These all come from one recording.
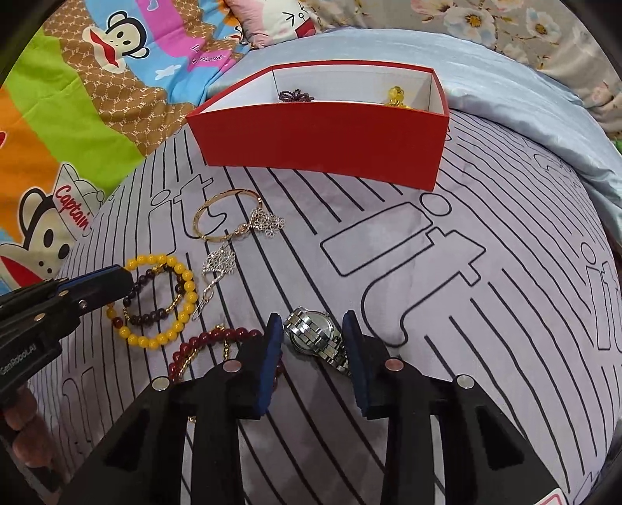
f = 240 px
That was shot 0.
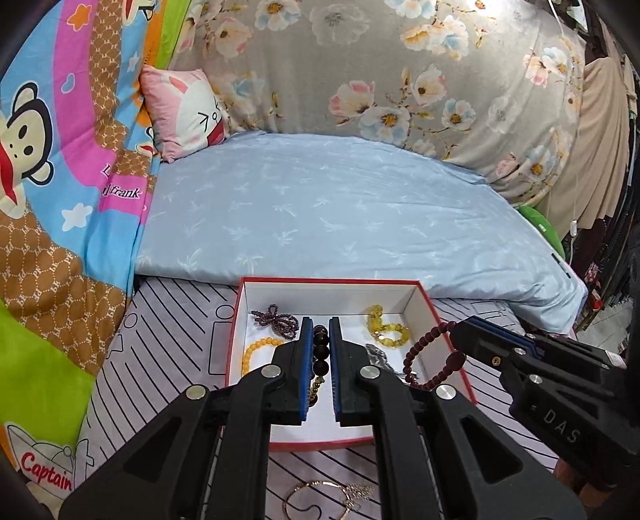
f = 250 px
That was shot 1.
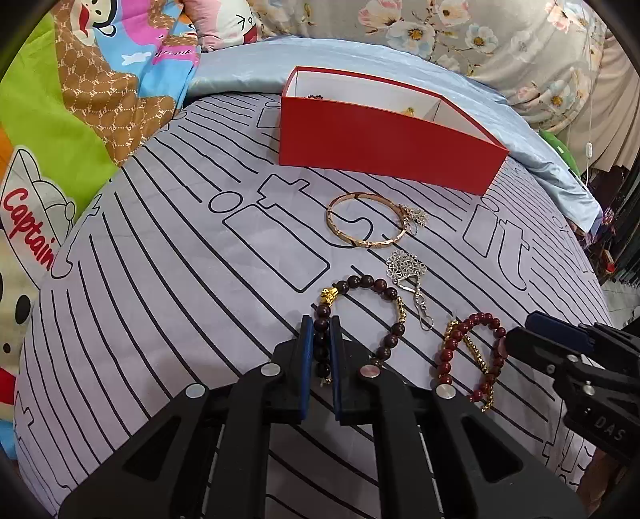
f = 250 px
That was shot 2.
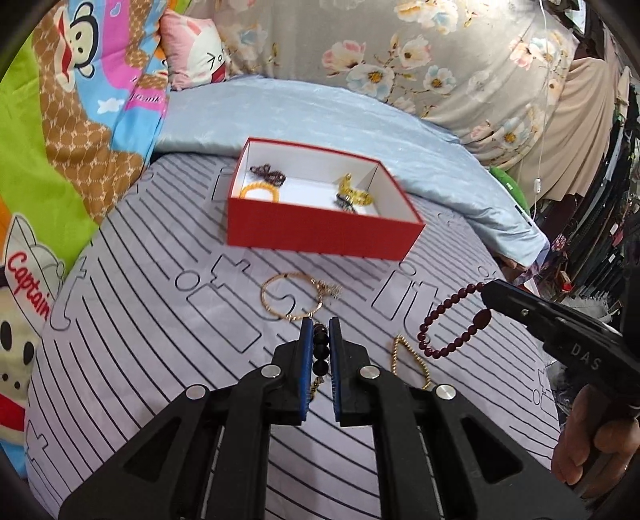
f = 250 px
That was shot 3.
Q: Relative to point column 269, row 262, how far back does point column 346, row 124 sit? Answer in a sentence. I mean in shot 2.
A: Subtracting the depth of point column 269, row 262 from that of point column 346, row 124 gives 2.9 centimetres.
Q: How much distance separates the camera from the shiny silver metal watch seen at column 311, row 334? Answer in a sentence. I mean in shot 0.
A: The distance between the lens and the shiny silver metal watch seen at column 311, row 334 is 11.8 centimetres.
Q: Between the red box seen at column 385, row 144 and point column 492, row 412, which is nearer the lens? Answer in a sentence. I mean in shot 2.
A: Between point column 492, row 412 and the red box seen at column 385, row 144, the one that comes first in depth is point column 492, row 412.
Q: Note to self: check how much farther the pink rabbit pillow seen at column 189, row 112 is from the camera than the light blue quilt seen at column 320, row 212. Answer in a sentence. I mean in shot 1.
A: Relative to the camera, the pink rabbit pillow seen at column 189, row 112 is deeper than the light blue quilt seen at column 320, row 212 by 12.6 centimetres.
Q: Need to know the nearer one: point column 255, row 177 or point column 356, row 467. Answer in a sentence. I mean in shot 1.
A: Of point column 255, row 177 and point column 356, row 467, the one in front from the camera's view is point column 356, row 467.
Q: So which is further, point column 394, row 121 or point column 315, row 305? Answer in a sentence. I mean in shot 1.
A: Of the pair point column 394, row 121 and point column 315, row 305, the one farther out is point column 394, row 121.
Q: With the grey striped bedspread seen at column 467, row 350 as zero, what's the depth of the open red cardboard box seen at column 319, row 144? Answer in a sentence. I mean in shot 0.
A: Relative to the grey striped bedspread seen at column 467, row 350, the open red cardboard box seen at column 319, row 144 is further back by 6.4 centimetres.
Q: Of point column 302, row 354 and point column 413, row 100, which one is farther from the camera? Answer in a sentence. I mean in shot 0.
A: For point column 413, row 100 versus point column 302, row 354, the deeper object is point column 413, row 100.
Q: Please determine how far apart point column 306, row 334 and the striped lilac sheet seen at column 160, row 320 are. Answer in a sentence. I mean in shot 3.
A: distance from point column 306, row 334 to the striped lilac sheet seen at column 160, row 320 is roughly 15.9 centimetres
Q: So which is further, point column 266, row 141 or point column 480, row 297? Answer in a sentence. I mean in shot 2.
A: Between point column 266, row 141 and point column 480, row 297, the greater distance from the camera belongs to point column 266, row 141.
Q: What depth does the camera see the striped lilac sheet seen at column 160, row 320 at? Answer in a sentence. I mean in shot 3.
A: The camera's distance to the striped lilac sheet seen at column 160, row 320 comes out to 18.2 centimetres.
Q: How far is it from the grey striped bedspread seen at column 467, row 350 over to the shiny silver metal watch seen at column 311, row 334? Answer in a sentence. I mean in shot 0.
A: A string stretched from the grey striped bedspread seen at column 467, row 350 to the shiny silver metal watch seen at column 311, row 334 would measure 8.6 centimetres.
